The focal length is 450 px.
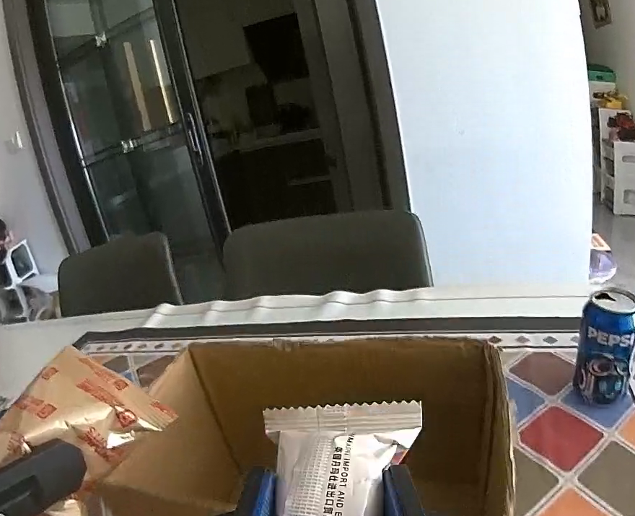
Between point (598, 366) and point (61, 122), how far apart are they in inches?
83.11

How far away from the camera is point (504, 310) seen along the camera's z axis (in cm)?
57.8

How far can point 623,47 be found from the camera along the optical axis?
268.5 cm

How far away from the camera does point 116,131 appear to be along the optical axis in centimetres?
172.0

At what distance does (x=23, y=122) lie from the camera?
1.674 meters

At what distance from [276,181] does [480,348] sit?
3393mm

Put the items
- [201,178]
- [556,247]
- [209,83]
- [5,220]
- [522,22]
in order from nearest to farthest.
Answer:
[522,22] < [556,247] < [201,178] < [5,220] < [209,83]

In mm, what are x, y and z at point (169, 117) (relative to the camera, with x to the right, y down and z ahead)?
(-573, -577, 1635)

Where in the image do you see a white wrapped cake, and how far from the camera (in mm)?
(343, 504), 90 mm

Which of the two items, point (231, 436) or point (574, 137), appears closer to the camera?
point (231, 436)

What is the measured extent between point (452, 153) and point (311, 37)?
2.246ft

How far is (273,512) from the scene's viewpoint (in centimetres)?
9.2

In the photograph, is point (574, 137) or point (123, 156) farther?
point (123, 156)

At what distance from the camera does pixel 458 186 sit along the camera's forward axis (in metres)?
1.330

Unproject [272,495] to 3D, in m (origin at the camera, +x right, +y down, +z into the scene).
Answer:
(-0.011, 0.055, 0.093)

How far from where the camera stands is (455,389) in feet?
0.919

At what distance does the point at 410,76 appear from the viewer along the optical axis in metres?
1.238

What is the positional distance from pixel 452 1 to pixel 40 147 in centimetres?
172.5
